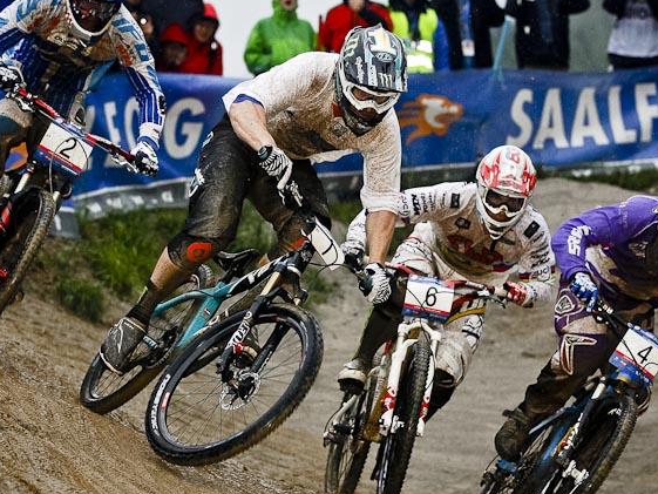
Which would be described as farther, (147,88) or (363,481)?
(363,481)

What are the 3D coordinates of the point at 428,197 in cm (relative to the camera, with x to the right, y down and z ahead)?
(60, -30, 807)

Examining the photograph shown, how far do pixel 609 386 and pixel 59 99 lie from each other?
3719 millimetres

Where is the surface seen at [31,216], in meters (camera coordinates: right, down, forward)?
(-1.74, -0.18, 7.84)

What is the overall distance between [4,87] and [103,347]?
158 centimetres

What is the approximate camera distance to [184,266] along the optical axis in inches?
289

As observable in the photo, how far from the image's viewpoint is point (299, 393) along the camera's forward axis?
655cm

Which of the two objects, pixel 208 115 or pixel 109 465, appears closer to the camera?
pixel 109 465

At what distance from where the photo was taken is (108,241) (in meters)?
12.7

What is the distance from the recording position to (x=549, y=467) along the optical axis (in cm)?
763

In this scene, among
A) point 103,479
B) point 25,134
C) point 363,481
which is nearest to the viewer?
point 103,479

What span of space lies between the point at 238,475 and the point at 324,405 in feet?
12.1

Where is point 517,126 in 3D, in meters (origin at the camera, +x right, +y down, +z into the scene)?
(1.99, -1.27, 14.09)

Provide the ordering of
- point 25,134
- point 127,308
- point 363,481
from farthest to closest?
point 127,308 → point 363,481 → point 25,134

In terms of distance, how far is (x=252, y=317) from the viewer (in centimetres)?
699

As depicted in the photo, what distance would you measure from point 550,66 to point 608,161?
1238mm

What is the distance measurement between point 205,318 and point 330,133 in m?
1.25

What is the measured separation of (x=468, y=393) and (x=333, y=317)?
5.50 ft

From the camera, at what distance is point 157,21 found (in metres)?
13.2

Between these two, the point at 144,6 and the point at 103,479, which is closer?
the point at 103,479

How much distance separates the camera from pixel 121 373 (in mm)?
7620

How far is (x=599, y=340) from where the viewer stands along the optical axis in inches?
307

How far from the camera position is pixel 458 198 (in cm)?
809
